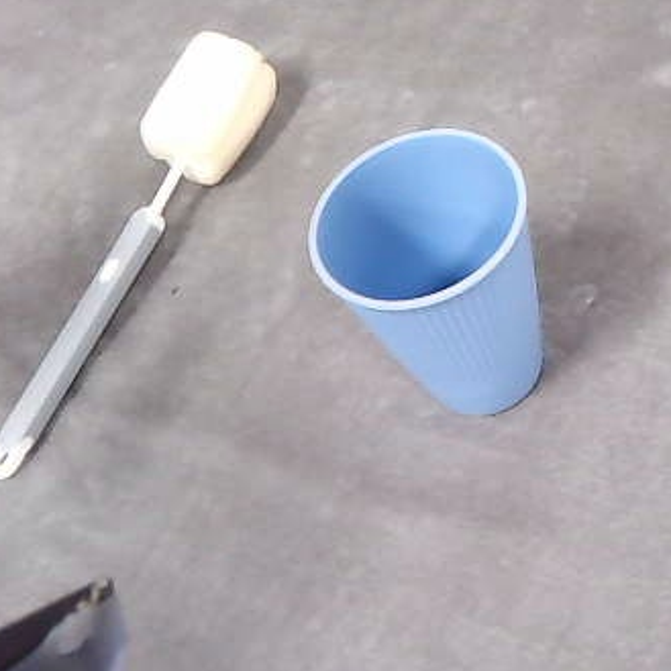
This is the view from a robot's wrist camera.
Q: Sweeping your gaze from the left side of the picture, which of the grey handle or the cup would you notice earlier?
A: the grey handle
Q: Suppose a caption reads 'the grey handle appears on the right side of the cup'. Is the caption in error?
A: yes
